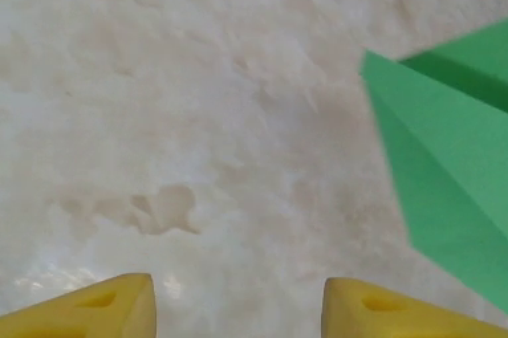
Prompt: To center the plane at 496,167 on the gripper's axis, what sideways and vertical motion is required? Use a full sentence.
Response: To line the gripper up with the plane at 496,167 in its own frame, it should move 0.119 m right and 0.056 m down.

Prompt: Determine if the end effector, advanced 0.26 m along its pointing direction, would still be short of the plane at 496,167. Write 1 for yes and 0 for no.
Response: 0

